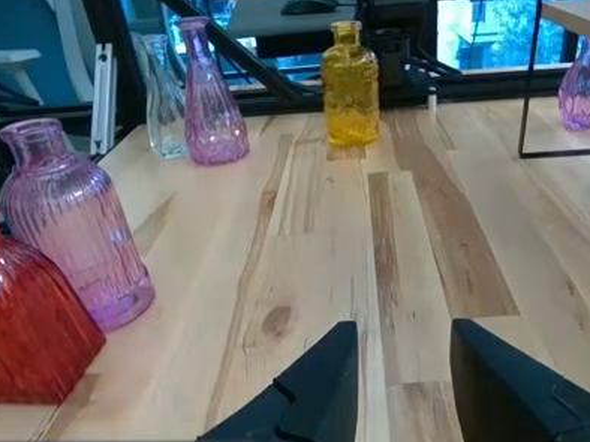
sensor-to-yellow vase located at column 348, row 63 distance: 52.1 cm
the ribbed pink vase located at column 62, row 210 camera distance: 27.4 cm
the yellow vase located at column 348, row 63 major axis length: 13.1 cm
the yellow vase located at column 348, row 63 width across: 5.8 cm
